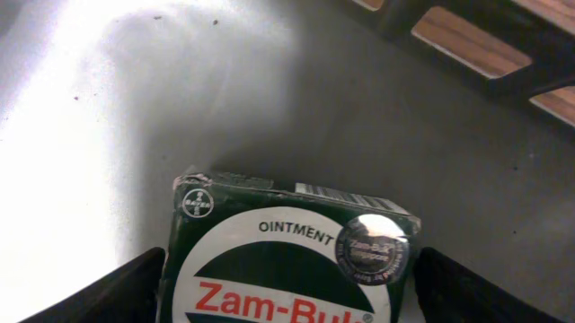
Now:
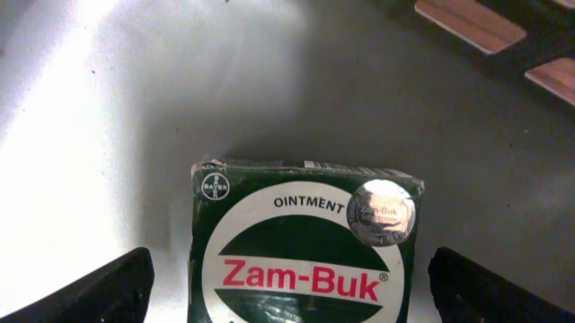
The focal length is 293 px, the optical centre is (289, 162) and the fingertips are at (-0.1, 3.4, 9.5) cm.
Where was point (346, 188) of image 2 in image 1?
[337, 220]
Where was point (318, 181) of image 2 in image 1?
[308, 209]
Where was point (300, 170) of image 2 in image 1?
[290, 195]
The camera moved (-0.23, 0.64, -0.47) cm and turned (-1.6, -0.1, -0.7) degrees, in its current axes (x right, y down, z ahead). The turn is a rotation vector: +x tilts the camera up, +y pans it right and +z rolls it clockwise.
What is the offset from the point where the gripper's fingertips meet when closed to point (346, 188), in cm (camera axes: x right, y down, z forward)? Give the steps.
Match in image 1: (337, 220)
Lens distortion: small
Without the rotation = (337, 220) rotated by (1.6, 0.1, 0.7) degrees = (337, 212)
Parallax in y = 212 - 188 = 24 px
Pixels from centre = 212 - 162 = 50 px
Depth = (focal length × move down - pixels from centre × move ahead) / parallax = (293 × 0.64 - 50 × (-0.47)) / 24 = (187.52 - (-23.5)) / 24 = 211.02 / 24 = 8.8 cm
Right of the camera = (x - centre x) × depth / focal length = (346 - 289) × 8.8 / 293 = 1.7 cm
Down from the camera = (y - centre y) × depth / focal length = (188 - 162) × 8.8 / 293 = 0.8 cm
From the fingertips = (right, down, depth) - fingertips = (1.7, 0.8, 8.8) - (-0.1, 3.4, 9.5) = (1.8, -2.6, -0.7) cm
Would the fingertips close on that exact spot? no
